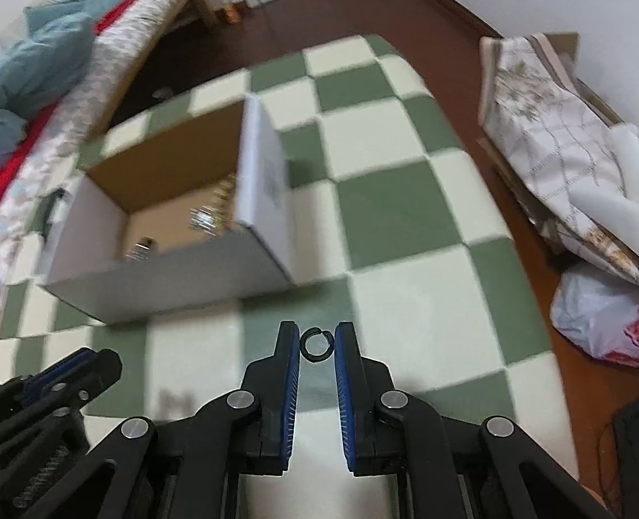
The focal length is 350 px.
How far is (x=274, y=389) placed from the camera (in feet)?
0.272

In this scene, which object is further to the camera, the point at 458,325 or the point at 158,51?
the point at 158,51

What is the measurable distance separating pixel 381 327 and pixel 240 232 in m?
0.095

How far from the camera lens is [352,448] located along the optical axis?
0.218 ft

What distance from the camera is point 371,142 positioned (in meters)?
0.266

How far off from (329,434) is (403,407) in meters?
0.118

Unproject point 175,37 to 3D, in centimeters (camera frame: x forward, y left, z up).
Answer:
(187.2, 99.9, 152.3)

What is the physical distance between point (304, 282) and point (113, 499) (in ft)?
0.604

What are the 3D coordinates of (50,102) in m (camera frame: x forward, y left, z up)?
(0.554, 0.621, 0.352)

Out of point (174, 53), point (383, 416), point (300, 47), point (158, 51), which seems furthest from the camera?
point (158, 51)

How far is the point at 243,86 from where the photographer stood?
1.207ft

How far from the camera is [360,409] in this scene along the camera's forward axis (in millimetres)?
75

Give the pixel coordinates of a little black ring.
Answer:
(317, 346)

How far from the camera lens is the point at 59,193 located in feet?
0.964

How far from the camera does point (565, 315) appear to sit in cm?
50.1

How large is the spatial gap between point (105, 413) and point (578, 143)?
2.425 feet

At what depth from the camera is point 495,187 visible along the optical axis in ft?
2.399
